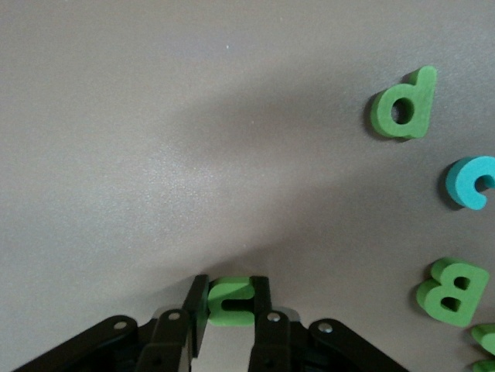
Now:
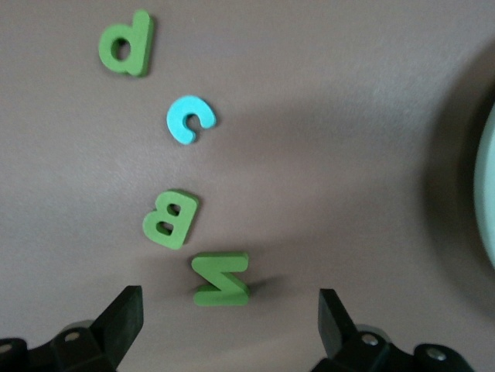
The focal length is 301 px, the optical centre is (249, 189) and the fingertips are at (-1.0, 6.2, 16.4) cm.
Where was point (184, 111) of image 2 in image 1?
[478, 173]
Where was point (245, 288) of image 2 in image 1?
out of view
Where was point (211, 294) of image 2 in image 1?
out of view
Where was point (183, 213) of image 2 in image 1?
[473, 287]
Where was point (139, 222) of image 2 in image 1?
[409, 296]
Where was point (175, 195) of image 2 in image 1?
[464, 267]
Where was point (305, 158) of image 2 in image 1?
out of view
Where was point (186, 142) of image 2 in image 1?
[478, 208]
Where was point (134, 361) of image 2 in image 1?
out of view
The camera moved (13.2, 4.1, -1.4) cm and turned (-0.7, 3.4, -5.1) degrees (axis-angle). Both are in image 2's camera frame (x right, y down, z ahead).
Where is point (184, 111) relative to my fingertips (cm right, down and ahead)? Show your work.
In image 1: (478, 173)
Lens distortion: small
Without the rotation = (478, 173) rotated by (0.7, -3.4, 5.1) degrees = (452, 189)
Parallax in x = 452 − 184 = 268 px
Pixels from centre = 452 − 249 = 203 px
Depth = (focal length × move right − pixels from centre × move ahead) ÷ parallax = (301 × 13.2 − 203 × (-1.4)) ÷ 268 = (3973.2 − (-284.2)) ÷ 268 = 4257.4 ÷ 268 = 15.9 cm
Right of the camera = (x − centre x) × depth ÷ focal length = (184 − 249) × 15.9 ÷ 301 = -3.4 cm
Down from the camera = (y − centre y) × depth ÷ focal length = (111 − 189) × 15.9 ÷ 301 = -4.1 cm
From the fingertips = (right, down, depth) − fingertips = (-3.4, -4.1, 15.9) − (-1.0, 6.2, 16.4) = (-2.4, -10.3, -0.5) cm
Would closing now pinch that exact spot? no
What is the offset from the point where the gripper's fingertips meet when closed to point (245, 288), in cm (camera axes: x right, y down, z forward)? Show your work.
In image 1: out of view, so can't triangulate
Depth ≈ 17.5 cm
Right of the camera = (x − centre x) × depth ÷ focal length = (245 − 249) × 17.5 ÷ 301 = -0.2 cm
Down from the camera = (y − centre y) × depth ÷ focal length = (288 − 189) × 17.5 ÷ 301 = 5.8 cm
From the fingertips = (right, down, depth) − fingertips = (-0.2, 5.8, 17.5) − (-1.0, 6.2, 16.4) = (0.8, -0.4, 1.1) cm
Would closing now pinch that exact spot? maybe
